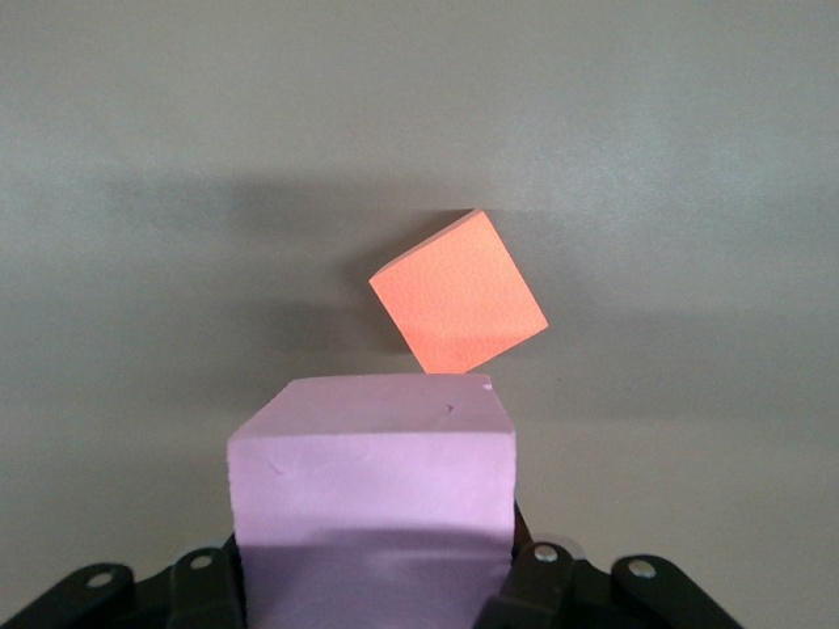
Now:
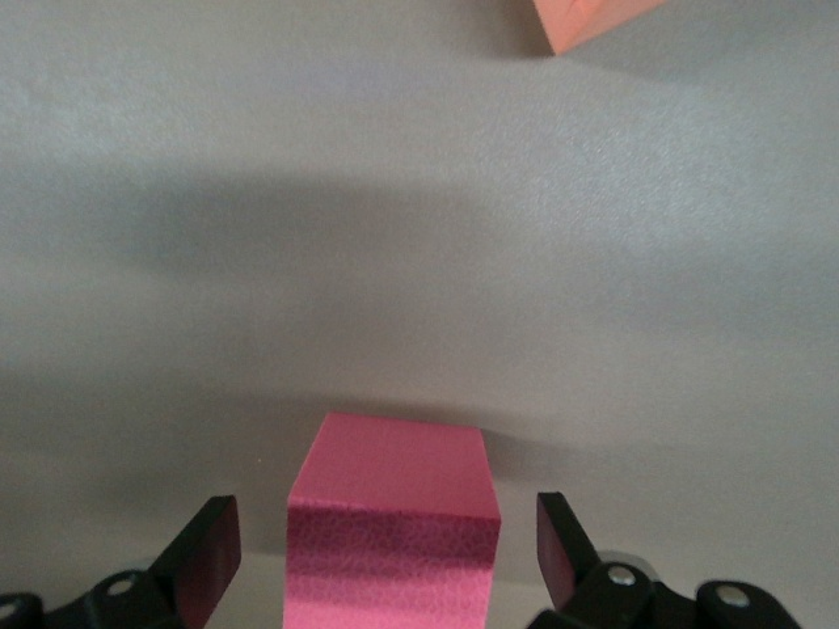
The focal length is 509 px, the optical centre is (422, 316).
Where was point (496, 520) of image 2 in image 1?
moved
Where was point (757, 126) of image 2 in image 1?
[563, 373]
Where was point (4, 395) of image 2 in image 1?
[151, 547]
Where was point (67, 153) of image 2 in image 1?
[179, 418]
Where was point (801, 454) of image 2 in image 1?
[625, 547]
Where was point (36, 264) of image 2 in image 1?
[165, 476]
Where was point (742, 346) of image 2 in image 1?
[577, 489]
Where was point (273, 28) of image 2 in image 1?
[285, 348]
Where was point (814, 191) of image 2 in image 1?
[603, 404]
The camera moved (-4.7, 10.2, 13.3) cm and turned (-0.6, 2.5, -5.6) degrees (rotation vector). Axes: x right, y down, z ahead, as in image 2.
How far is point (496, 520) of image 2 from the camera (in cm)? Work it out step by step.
In image 1: it moved, so can't triangulate
Estimated depth ≈ 13.7 cm
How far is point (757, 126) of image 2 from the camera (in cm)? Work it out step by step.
In image 1: (563, 373)
Lens distortion: small
Without the rotation = (563, 373) rotated by (0.6, -2.5, 5.6) degrees = (533, 379)
Shift in y = 379 - 126 = 253 px
Pixels from centre = 379 - 316 = 63 px
Depth = (focal length * move down - pixels from centre * move ahead) / shift = (509 * 10.2 - 63 * 13.3) / 253 = (5191.8 - 837.9) / 253 = 4353.9 / 253 = 17.2 cm
